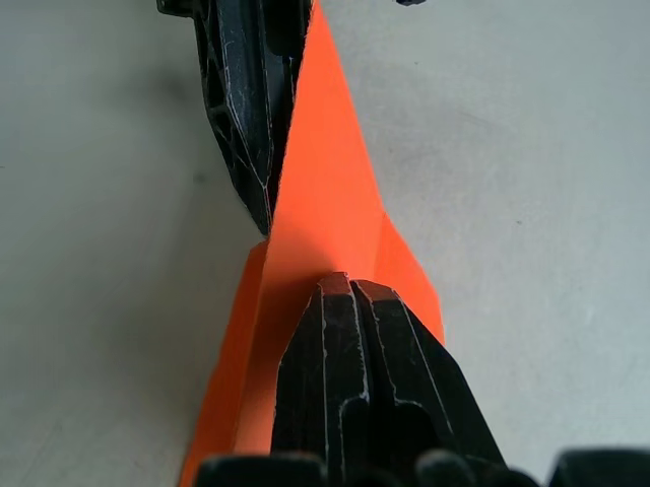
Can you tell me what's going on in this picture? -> Two black gripper fingers are on either side of a folded, bright orange sheet-like object above a plain grey surface.
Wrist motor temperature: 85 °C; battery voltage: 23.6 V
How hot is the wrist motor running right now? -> The wrist motor is at 85 °C.
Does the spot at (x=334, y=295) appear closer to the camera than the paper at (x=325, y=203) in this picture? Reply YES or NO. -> YES
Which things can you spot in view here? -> I can see two black gripper fingers, a folded orange sheet-like object and a grey surface.
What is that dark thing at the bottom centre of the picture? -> It's a black, ridged gripper finger with worn, pale edges.
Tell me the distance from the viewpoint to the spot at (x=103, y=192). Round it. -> 12 cm
